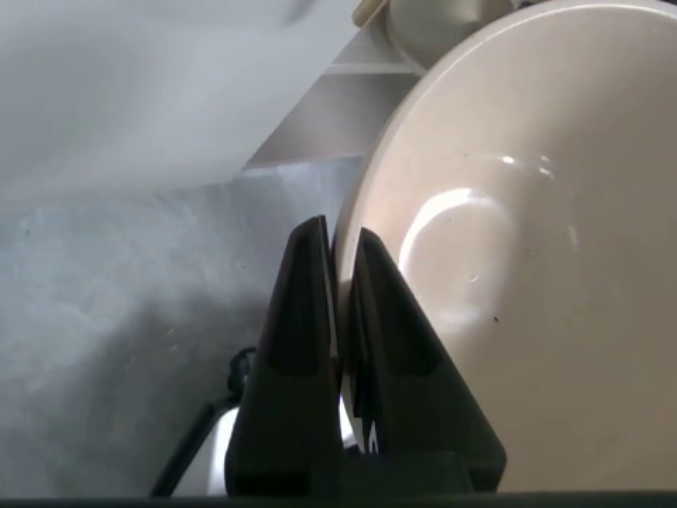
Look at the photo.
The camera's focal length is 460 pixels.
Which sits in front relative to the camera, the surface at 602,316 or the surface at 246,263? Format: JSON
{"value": "surface at 602,316"}
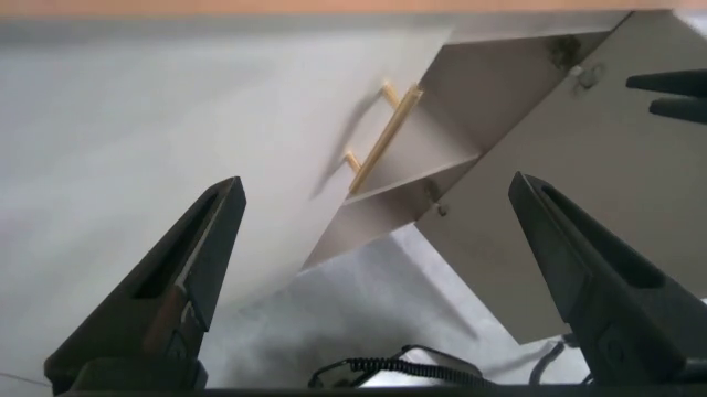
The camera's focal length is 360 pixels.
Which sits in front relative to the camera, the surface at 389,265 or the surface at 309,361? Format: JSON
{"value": "surface at 309,361"}
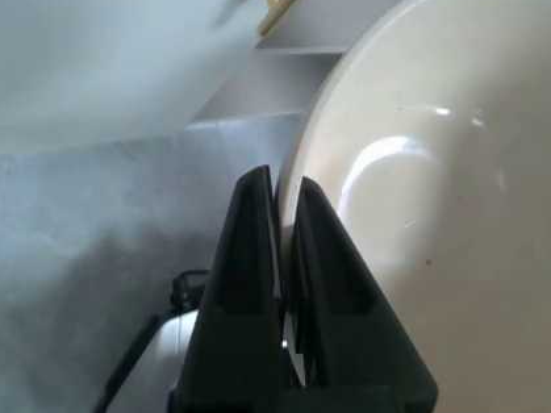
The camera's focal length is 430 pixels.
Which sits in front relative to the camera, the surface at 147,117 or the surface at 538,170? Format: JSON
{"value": "surface at 538,170"}
